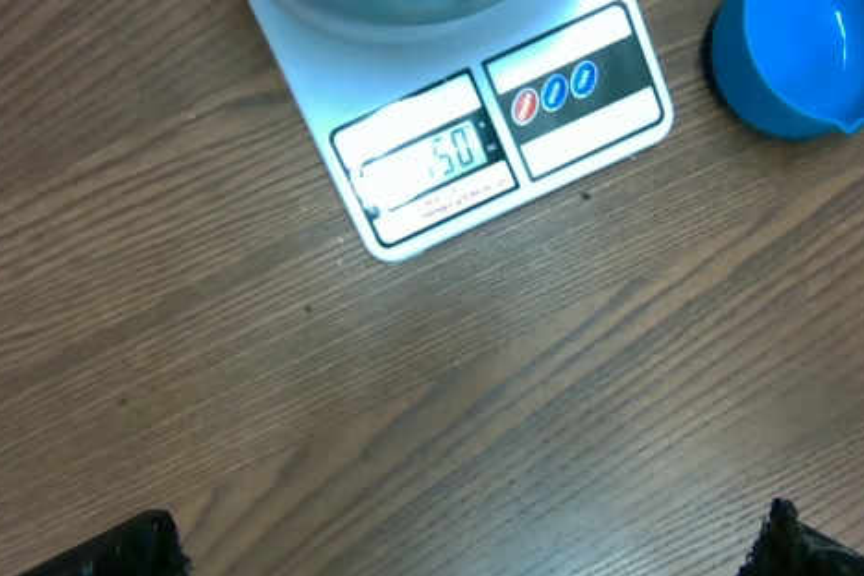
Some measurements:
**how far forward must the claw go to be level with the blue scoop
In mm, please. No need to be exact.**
approximately 239 millimetres

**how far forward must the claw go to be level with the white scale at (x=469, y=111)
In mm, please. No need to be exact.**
approximately 208 millimetres

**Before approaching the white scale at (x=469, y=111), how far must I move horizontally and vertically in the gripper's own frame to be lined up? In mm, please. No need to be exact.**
left by 3 millimetres and up by 44 millimetres

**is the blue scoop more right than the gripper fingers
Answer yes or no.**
yes

